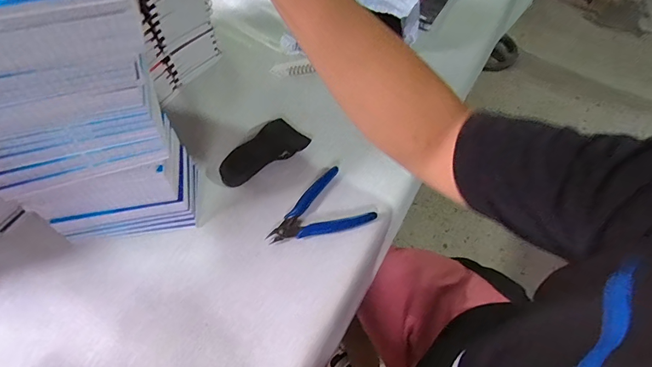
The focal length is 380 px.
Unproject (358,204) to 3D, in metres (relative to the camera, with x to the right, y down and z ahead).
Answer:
(0.038, 0.025, 0.442)

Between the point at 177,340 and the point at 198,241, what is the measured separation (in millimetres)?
101

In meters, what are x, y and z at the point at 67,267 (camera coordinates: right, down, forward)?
(-0.263, 0.086, 0.386)

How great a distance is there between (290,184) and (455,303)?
0.27 meters

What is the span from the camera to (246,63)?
0.57 metres

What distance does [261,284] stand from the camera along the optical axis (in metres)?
0.38

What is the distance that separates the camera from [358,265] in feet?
1.33

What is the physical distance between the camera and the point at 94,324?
1.175 ft

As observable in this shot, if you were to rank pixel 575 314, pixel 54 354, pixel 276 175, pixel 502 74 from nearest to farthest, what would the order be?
pixel 575 314
pixel 54 354
pixel 276 175
pixel 502 74

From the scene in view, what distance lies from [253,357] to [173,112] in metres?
0.34

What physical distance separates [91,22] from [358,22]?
0.17 meters

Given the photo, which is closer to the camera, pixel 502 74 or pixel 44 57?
pixel 44 57

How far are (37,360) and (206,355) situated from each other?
14.8 centimetres

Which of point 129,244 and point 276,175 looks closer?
point 129,244

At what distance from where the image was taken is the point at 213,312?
367 millimetres

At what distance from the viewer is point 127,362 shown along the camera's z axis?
0.34 metres

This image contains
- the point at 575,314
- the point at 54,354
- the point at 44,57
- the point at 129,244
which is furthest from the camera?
the point at 129,244

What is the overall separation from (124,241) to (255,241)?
0.446 feet

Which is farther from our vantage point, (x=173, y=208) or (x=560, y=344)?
(x=173, y=208)

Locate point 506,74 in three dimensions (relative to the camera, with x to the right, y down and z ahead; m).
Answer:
(0.817, -0.495, 1.715)

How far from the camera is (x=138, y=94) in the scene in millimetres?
293

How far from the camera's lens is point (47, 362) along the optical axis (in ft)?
1.10

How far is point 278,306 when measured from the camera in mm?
370
